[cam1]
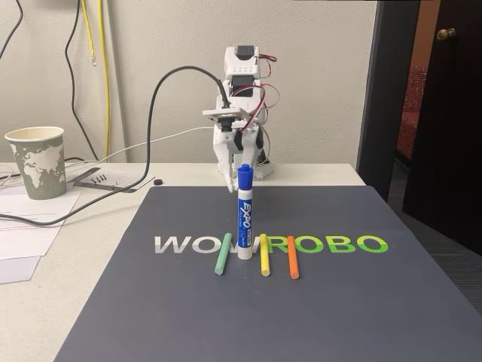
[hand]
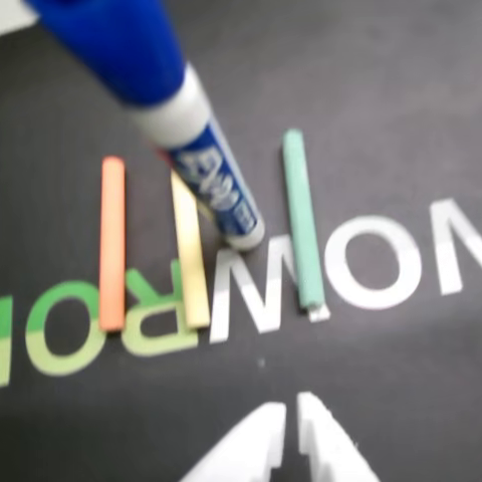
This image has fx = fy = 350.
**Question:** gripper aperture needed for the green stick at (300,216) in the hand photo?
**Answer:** 0.010 m

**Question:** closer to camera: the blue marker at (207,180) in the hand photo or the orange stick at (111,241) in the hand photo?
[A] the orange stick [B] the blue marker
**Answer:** B

